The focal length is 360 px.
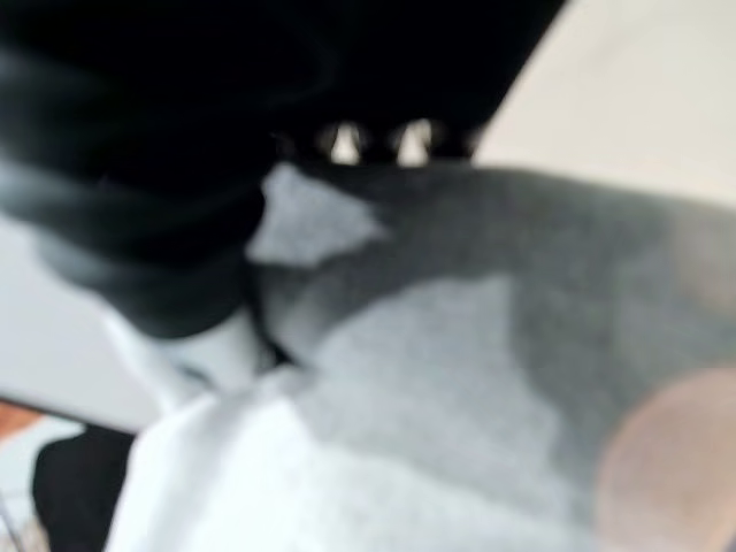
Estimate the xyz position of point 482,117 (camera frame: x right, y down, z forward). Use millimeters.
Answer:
(33, -44, 92)

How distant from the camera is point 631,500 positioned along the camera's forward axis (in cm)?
7.0

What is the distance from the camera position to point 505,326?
8.4 cm

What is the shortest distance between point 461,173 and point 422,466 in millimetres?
77

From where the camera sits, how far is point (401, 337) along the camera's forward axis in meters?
0.10

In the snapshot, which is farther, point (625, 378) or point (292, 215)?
point (292, 215)

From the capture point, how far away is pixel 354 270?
0.309 feet

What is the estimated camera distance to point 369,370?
0.09 metres

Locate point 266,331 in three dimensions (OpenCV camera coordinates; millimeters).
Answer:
(-23, 11, 100)

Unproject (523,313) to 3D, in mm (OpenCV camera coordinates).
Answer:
(41, 5, 85)

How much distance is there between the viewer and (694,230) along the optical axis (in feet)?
0.27

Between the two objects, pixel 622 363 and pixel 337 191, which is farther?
pixel 337 191

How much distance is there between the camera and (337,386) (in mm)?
94

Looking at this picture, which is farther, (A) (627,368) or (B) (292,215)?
(B) (292,215)

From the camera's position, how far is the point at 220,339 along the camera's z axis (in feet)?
0.29

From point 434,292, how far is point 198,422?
0.245 feet

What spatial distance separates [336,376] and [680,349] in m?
0.07

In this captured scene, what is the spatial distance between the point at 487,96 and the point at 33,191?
0.294ft

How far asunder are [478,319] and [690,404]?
0.04 metres

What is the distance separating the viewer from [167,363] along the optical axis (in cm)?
9.9

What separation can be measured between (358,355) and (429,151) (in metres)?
0.06
